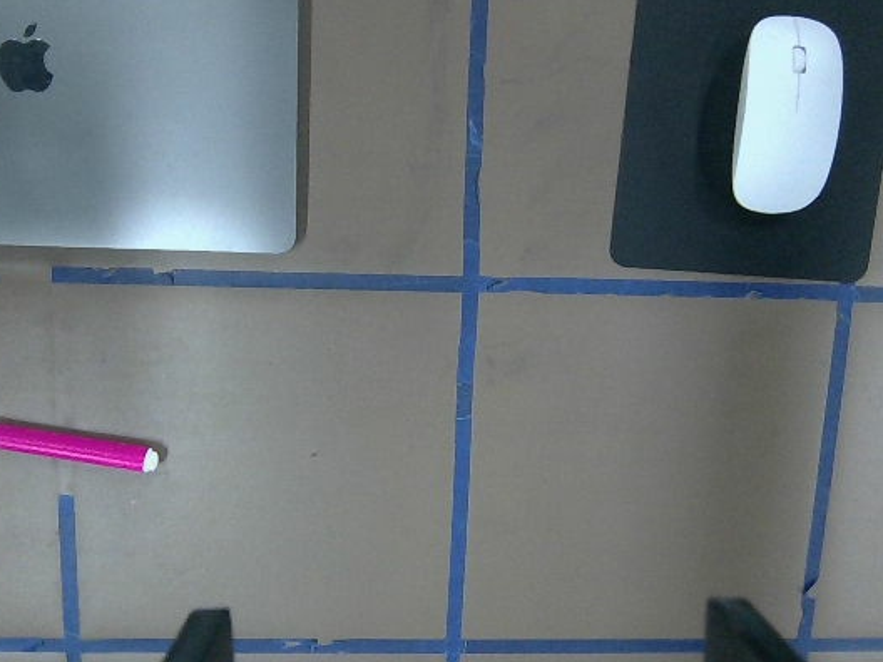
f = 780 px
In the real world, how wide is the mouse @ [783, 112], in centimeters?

6.2 centimeters

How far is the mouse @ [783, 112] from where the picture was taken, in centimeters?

44.7 centimeters

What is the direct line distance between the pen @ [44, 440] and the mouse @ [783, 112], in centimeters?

47.6 centimeters

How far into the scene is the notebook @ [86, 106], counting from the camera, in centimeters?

43.8 centimeters

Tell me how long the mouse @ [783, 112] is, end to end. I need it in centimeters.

11.4 centimeters

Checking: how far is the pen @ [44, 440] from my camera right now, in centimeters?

46.9 centimeters

